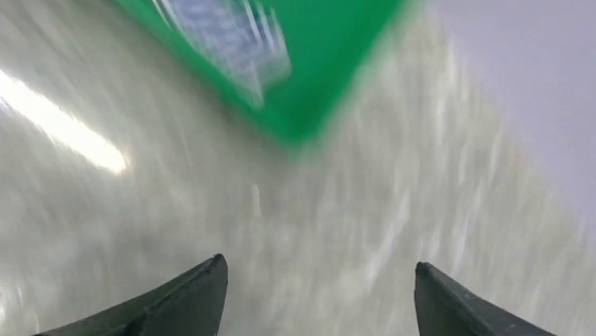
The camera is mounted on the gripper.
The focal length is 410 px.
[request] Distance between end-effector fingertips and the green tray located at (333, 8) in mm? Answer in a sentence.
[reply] The distance from the fingertips to the green tray is 315 mm.
